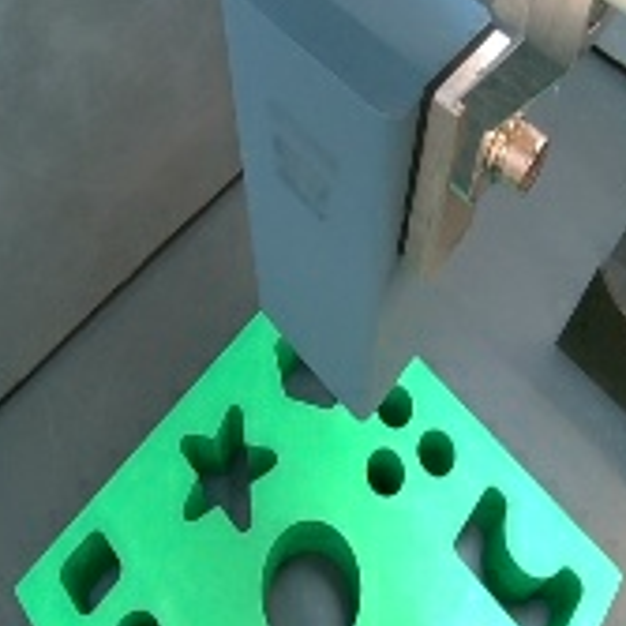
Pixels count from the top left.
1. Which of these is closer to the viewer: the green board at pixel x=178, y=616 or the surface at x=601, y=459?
The green board at pixel x=178, y=616
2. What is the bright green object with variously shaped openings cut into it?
It is a flat board or block with shaped cutouts, like a shape-sorting puzzle.
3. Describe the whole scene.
A bright green board with cutouts, including a star and several round holes, lies on a grey surface. Above it is a blue-grey, smooth-sided part with a metal bracket and a screw on one side. A dark object is partly visible at the right edge.
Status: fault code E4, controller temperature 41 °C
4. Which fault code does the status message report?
E4
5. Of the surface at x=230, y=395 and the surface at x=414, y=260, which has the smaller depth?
The surface at x=414, y=260
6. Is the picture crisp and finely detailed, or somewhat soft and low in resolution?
Somewhat soft and low-resolution
